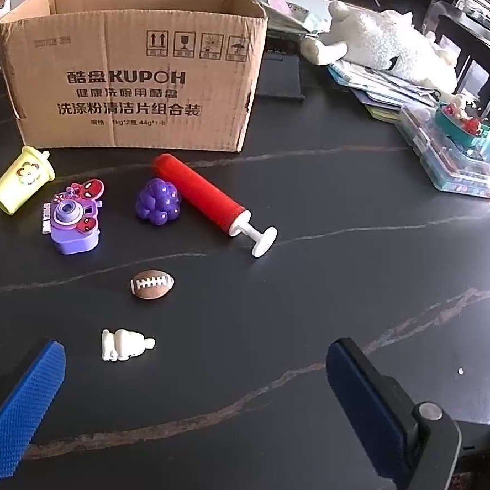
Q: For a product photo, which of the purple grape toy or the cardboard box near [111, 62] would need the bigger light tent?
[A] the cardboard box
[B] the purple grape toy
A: [A]
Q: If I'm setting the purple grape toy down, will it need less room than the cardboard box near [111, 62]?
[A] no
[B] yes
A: [B]
